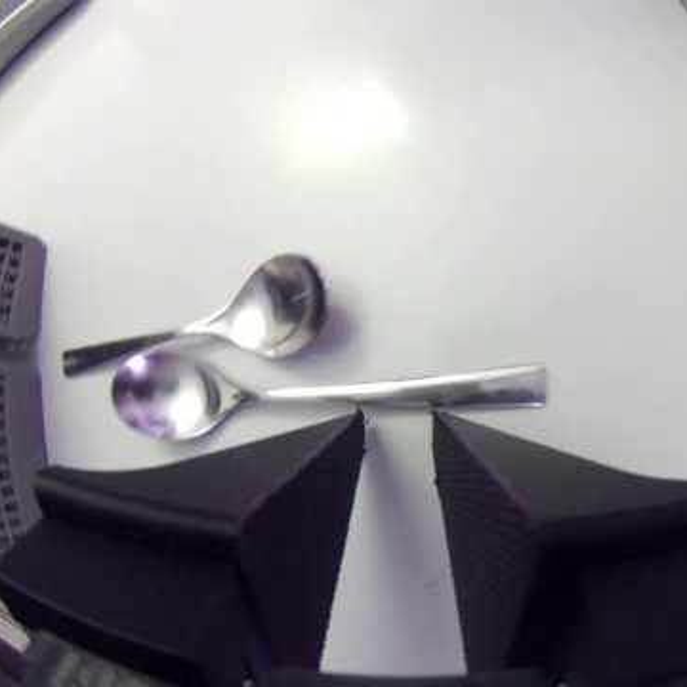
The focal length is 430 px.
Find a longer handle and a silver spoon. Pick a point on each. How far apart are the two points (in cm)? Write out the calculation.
Longer handle: pixel (510, 384), depth ≈ 11.0 cm
Silver spoon: pixel (176, 397), depth ≈ 11.7 cm
Offset in the image plane ≈ 9.7 cm
Depth offset = 11.7 − 11.0 = 0.7 cm
Distance = √(offset in the image plane² + depth offset²) = √(9.7² + 0.7²) = 9.7 cm
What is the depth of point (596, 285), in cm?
11.0
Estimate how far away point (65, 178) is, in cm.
14.4
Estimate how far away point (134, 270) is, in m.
0.131
